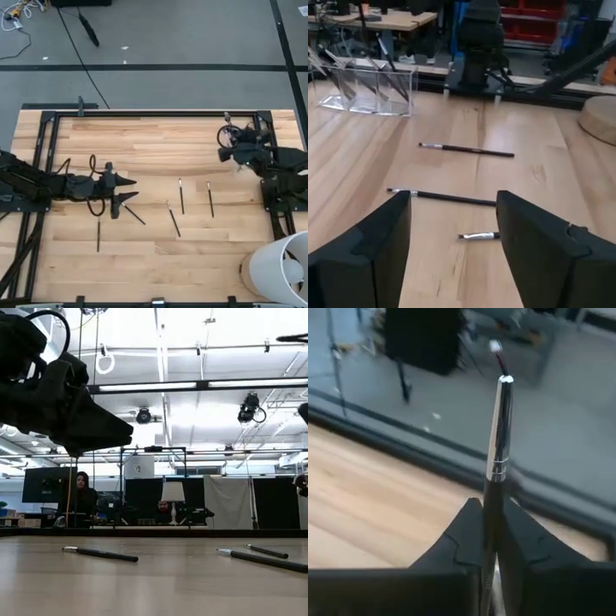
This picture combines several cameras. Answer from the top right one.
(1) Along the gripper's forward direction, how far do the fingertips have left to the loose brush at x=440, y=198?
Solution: ~0.192 metres
